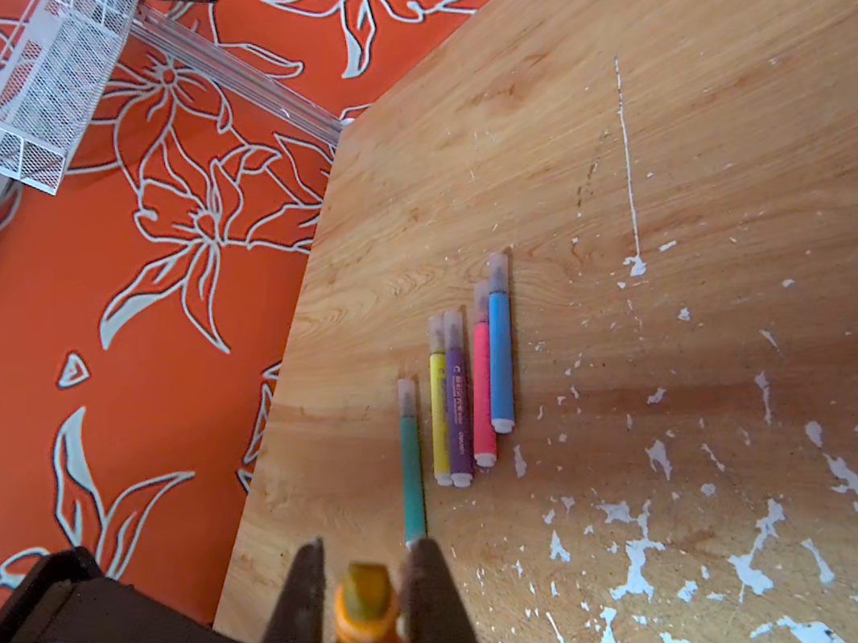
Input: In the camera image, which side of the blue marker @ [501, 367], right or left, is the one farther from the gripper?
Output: Right.
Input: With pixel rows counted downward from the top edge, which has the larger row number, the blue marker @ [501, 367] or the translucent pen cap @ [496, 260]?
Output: The blue marker.
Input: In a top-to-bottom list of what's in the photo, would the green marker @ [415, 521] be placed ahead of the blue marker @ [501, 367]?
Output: No.
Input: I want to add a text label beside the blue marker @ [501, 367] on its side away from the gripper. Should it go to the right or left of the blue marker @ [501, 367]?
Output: Right.
